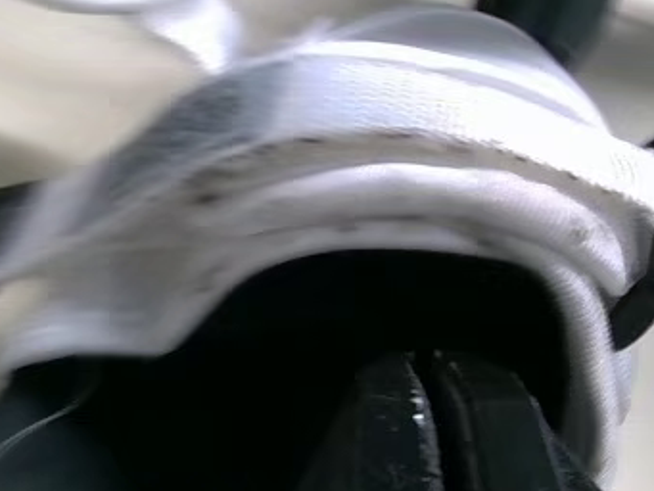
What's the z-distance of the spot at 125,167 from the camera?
Roughly 9.8 centimetres from the viewpoint.
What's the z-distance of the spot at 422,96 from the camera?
Roughly 8.5 centimetres from the viewpoint.
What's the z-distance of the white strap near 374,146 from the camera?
Roughly 8.0 centimetres from the viewpoint.
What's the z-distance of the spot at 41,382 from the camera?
Roughly 10.8 centimetres from the viewpoint.
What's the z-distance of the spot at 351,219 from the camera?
Roughly 8.1 centimetres from the viewpoint.
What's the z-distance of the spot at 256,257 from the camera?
Roughly 8.5 centimetres from the viewpoint.
